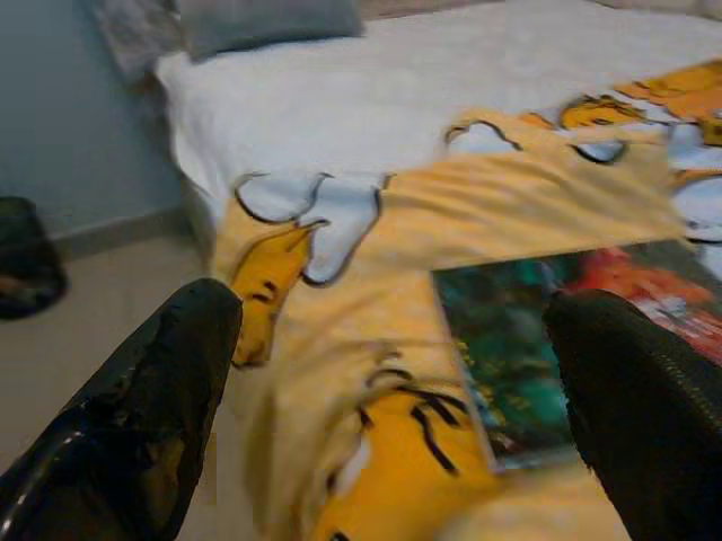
Question: In three-dimensional space, how far apart are the spot at column 337, row 500 and the spot at column 514, row 276 in cm? Just the number.
Answer: 19.1

Question: Give me the range from the camera to the spot at column 164, row 107. Use cm. Just the number.
Answer: 111.2

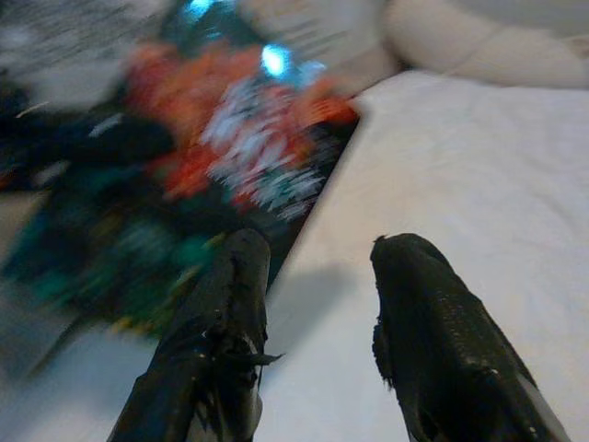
Question: In three-dimensional space, how far apart are the spot at column 155, row 48 and the blurred book cover located at column 194, row 176 in cm? Just the number.
Answer: 7.8

Question: Give me the range from the camera to the spot at column 290, row 75. Use cm. Just the number.
Answer: 24.7

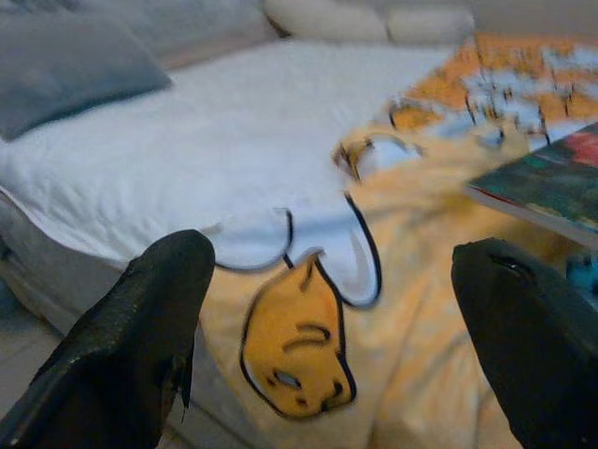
Question: In three-dimensional space, how far apart are the spot at column 399, row 417 and the spot at column 35, row 212 in cm? Just the number.
Answer: 65.3

Question: Give me the range from the camera to the spot at column 580, row 167. Use cm. Just the number.
Answer: 31.3

